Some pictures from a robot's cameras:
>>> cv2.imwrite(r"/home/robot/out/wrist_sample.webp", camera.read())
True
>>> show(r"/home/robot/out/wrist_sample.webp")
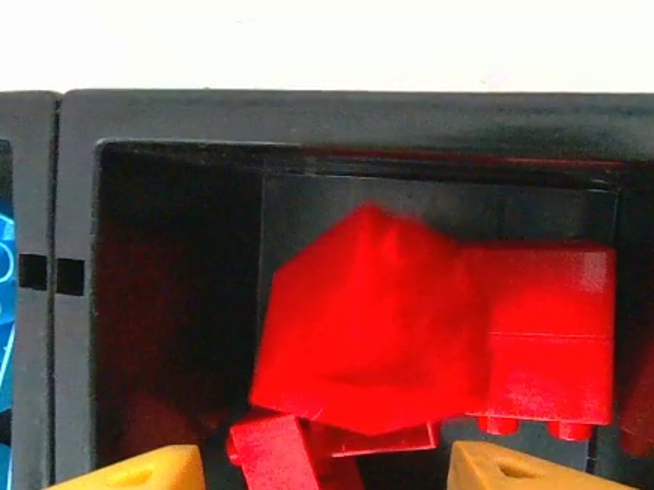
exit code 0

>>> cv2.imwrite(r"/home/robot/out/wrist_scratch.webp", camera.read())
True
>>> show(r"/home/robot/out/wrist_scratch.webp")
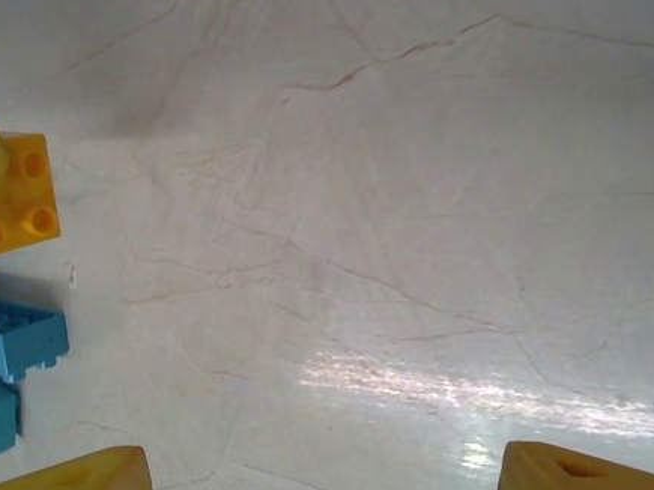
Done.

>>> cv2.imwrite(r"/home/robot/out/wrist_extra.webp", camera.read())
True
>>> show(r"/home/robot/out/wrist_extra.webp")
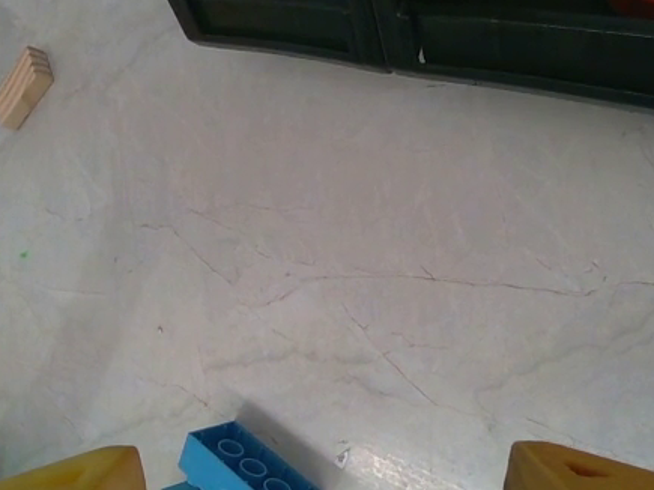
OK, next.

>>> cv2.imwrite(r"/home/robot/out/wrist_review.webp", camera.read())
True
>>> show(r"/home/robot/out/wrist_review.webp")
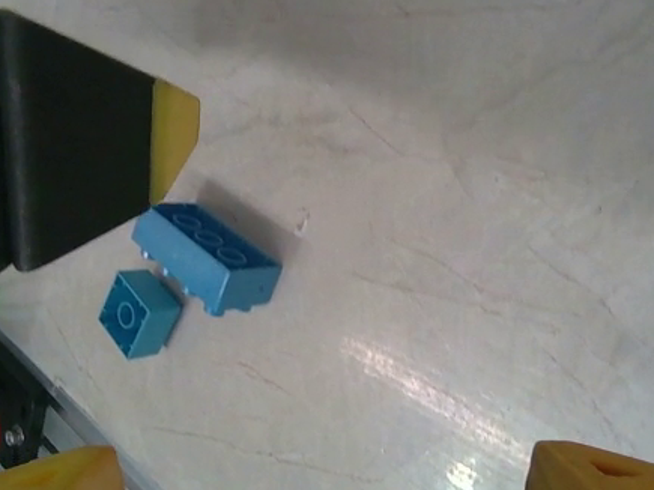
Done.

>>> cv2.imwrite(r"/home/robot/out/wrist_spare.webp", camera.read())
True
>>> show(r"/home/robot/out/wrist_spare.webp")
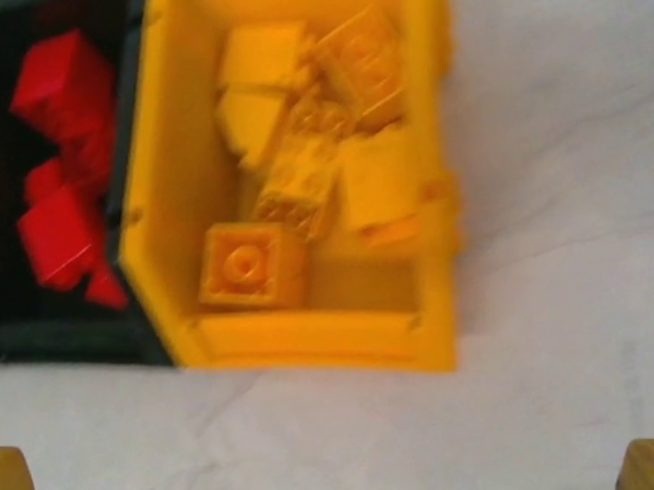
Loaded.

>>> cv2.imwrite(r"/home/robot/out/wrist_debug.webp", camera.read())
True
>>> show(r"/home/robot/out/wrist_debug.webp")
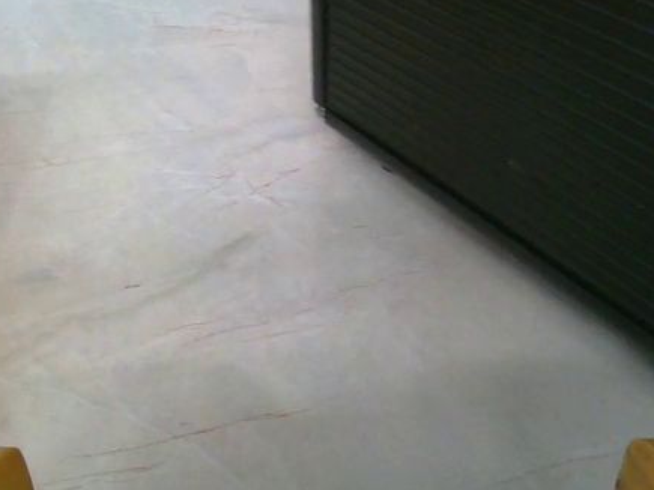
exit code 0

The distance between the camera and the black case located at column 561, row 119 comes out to 15 cm.
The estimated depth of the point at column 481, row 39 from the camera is 16 cm.
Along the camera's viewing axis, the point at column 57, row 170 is 24 cm out.
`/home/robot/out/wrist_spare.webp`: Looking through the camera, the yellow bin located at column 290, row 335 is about 24 cm away.
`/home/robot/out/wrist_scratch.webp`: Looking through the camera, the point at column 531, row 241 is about 16 cm away.
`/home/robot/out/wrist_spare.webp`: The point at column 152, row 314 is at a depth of 24 cm.
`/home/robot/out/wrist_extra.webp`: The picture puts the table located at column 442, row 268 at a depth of 24 cm.
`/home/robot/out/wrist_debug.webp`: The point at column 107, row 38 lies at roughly 30 cm from the camera.
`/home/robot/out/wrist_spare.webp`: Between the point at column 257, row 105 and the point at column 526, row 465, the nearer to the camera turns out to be the point at column 526, row 465.
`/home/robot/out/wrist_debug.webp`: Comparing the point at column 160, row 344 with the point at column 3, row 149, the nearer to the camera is the point at column 160, row 344.
